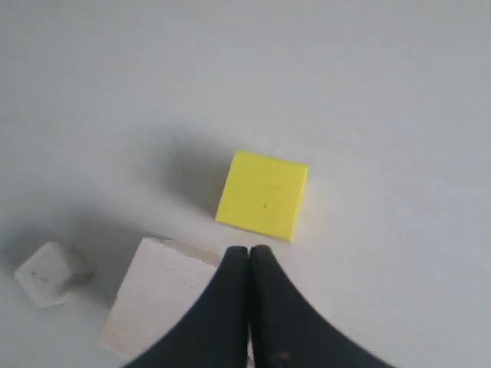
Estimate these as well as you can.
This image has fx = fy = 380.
> Exercise: find the lateral displacement from the fingertips to the yellow cube @ <261, 197>.
Right: 0.6 inches.
